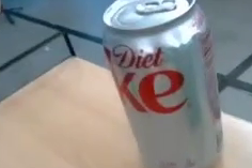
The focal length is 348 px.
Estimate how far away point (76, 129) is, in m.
0.334
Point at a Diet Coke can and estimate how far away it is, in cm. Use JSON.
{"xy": [162, 79], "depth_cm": 19.6}
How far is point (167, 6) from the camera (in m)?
0.198
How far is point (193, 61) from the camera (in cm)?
19.8
